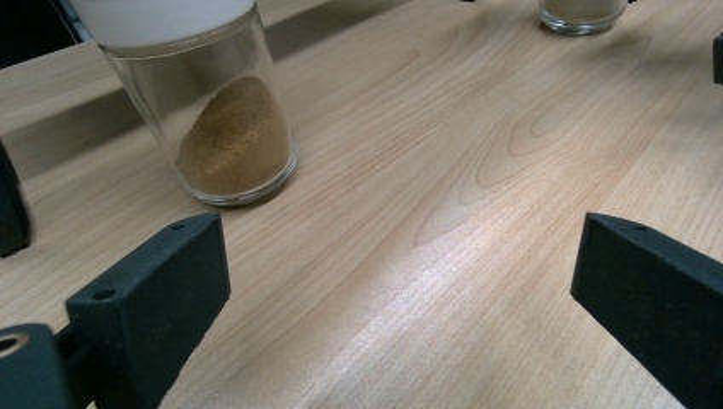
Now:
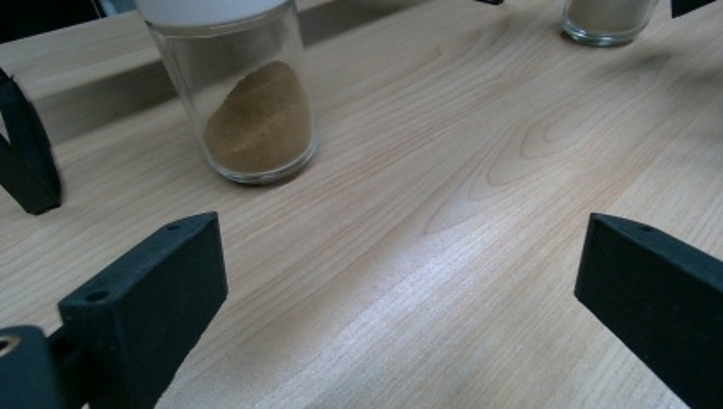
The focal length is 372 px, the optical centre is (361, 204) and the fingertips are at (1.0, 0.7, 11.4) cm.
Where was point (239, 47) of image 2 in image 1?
[204, 64]
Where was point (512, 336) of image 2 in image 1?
[516, 349]
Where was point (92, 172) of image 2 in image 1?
[63, 207]
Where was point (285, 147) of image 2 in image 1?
[262, 164]
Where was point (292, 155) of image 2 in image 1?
[271, 173]
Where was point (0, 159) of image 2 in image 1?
out of view
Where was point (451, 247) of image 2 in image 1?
[444, 257]
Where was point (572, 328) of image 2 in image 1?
[579, 334]
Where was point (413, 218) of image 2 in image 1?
[402, 229]
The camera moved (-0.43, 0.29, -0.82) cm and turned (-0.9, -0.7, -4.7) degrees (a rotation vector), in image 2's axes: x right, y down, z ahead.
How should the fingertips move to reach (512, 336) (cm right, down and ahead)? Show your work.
Same point in image 1: (516, 349)
Lens distortion: small
With the camera's turn undone = (516, 349) rotated by (0.9, 0.7, 4.7) degrees = (508, 355)
Disparity in y = 355 − 336 = 19 px
Pixels from centre = 355 − 204 = 151 px
Depth = (focal length × move down − pixels from centre × move ahead) ÷ disparity = (372 × 0.29 − 151 × (-0.82)) ÷ 19 = (107.88 − (-123.82)) ÷ 19 = 231.7 ÷ 19 = 12.2 cm
Right of the camera = (x − centre x) × depth ÷ focal length = (512 − 361) × 12.2 ÷ 372 = 5.0 cm
Down from the camera = (y − centre y) × depth ÷ focal length = (336 − 204) × 12.2 ÷ 372 = 4.3 cm
From the fingertips = (right, down, depth) − fingertips = (5.0, 4.3, 12.2) − (1.0, 0.7, 11.4) = (4.0, 3.6, 0.8) cm
Between the fingers? no
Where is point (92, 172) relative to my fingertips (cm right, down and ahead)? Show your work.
Same point in image 1: (63, 207)
Lens distortion: small
With the camera's turn undone = (63, 207) rotated by (0.9, 0.7, 4.7) degrees = (71, 177)
Disparity in x = 71 − 92 = -21 px
Pixels from centre = 71 − 361 = -290 px
Depth = (focal length × move right − pixels from centre × move ahead) ÷ disparity = (372 × (-0.43) − (-290) × (-0.82)) ÷ (-21) = (-159.96 − 237.8) ÷ (-21) = -397.76 ÷ (-21) = 18.9 cm
Right of the camera ≈ -13.8 cm
Down from the camera ≈ -1.7 cm
From the fingertips = (right, down, depth) − fingertips = (-13.8, -1.7, 18.9) − (1.0, 0.7, 11.4) = (-14.8, -2.4, 7.5) cm
Between the fingers? no
